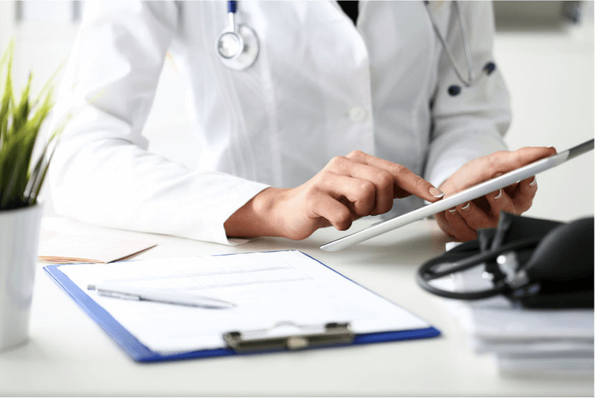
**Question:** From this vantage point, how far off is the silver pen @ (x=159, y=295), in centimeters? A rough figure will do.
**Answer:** Approximately 78 cm.

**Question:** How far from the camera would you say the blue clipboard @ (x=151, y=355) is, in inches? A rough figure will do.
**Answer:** 27 in from the camera.

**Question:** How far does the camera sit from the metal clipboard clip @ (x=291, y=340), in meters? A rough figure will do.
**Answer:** Approximately 0.69 m.

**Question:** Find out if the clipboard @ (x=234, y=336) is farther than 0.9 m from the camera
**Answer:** No

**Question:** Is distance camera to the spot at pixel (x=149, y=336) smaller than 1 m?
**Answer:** Yes

